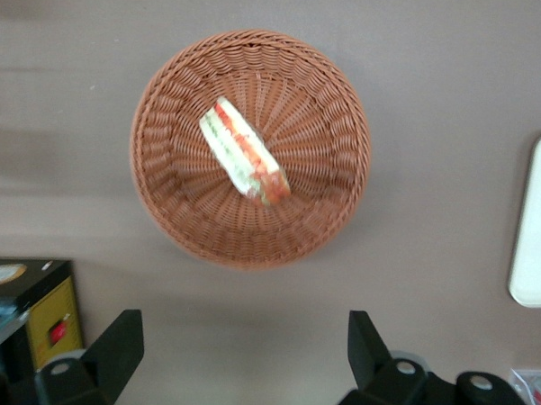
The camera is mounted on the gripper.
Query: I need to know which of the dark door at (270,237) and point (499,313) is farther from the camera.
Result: This photo doesn't show any dark door.
Query: What is the depth value of point (70,184) (m)?
Result: It's roughly 0.498 m from the lens.
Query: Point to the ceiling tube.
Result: I don't see a ceiling tube.
Query: What's the 3D distance point (147,226) to point (473,197) (m)?
Result: Best guess: 0.470 m.
Query: what's the real distance point (293,111) to the round reddish-brown wicker basket at (312,149)
I need it in m.
Result: About 0.057 m.
